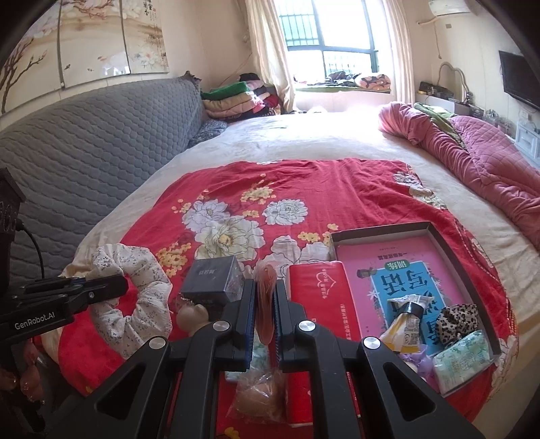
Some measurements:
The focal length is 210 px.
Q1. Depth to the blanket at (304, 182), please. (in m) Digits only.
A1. 0.58

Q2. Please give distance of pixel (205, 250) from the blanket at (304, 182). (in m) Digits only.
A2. 0.33

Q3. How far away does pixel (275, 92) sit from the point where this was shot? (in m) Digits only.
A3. 2.16

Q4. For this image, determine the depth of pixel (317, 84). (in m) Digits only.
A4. 2.36

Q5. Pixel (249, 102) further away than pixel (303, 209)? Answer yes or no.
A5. yes

